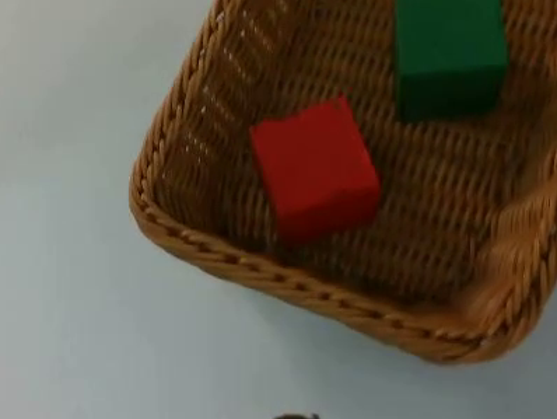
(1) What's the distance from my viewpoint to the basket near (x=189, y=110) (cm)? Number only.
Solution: 41.8
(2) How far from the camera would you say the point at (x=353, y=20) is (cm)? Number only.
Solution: 48.4
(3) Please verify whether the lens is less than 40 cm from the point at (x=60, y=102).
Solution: no
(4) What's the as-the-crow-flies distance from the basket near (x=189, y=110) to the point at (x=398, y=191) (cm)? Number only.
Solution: 11.6
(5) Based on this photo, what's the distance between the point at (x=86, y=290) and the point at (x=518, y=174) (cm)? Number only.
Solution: 23.1
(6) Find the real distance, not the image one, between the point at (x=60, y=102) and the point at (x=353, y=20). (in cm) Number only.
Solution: 17.4
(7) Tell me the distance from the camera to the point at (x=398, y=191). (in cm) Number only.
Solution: 44.7
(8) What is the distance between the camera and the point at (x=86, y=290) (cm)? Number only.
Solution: 45.3
